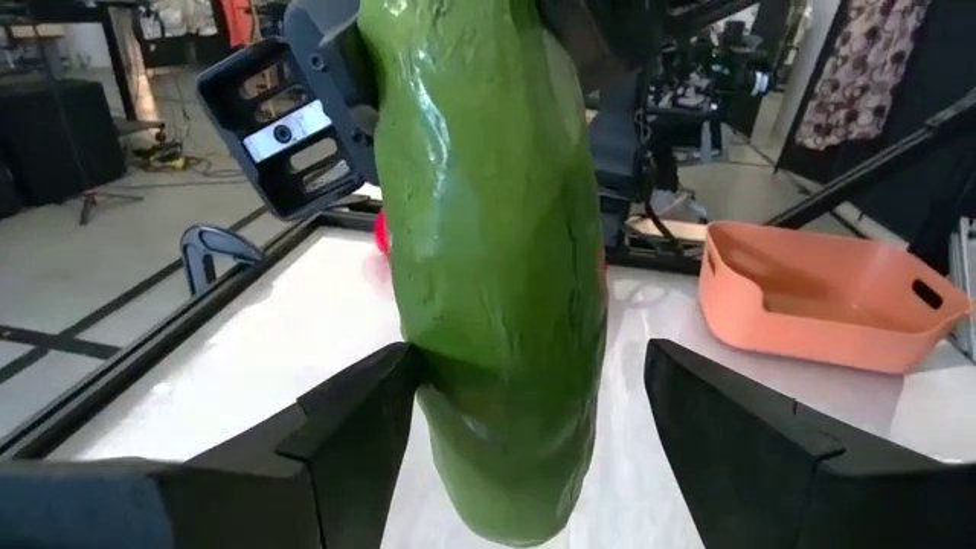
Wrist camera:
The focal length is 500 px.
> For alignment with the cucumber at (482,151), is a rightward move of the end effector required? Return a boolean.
False
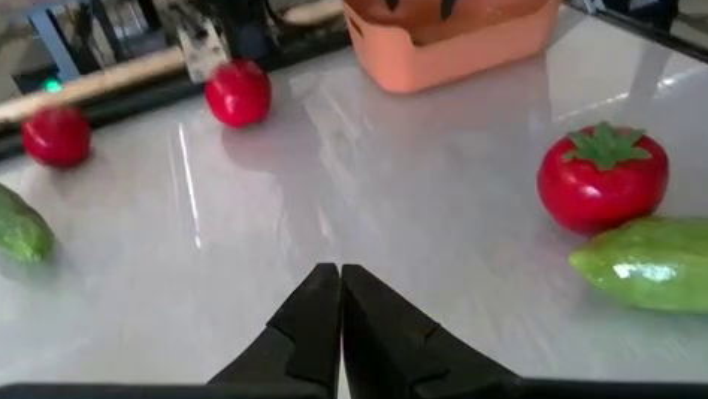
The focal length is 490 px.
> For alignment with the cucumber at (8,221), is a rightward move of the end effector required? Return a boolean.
False
